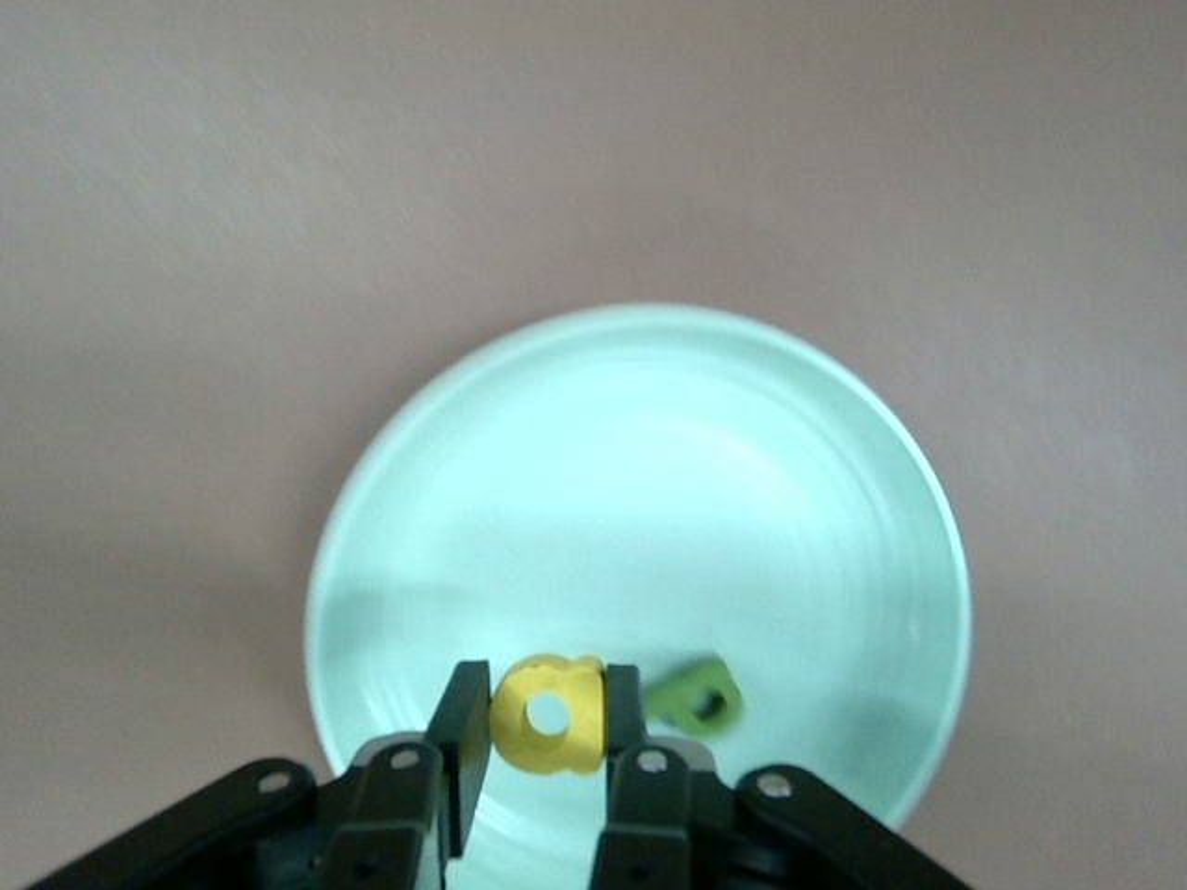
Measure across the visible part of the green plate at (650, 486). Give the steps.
Real span: about 19.1 cm
Edges: (331, 521), (966, 582)
Span in pixels = sqrt((966 - 331)^2 + (582 - 521)^2) = 638 px
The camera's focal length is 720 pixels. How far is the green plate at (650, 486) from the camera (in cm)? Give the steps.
Depth = focal length * real span / span in pixels = 720 * 19.1 / 638 = 21.6 cm
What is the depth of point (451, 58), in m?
0.216
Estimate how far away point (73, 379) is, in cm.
21.4
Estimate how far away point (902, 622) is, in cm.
23.2
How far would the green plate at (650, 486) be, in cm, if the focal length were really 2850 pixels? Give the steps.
Depth = focal length * real span / span in pixels = 2850 * 19.1 / 638 = 85.3 cm
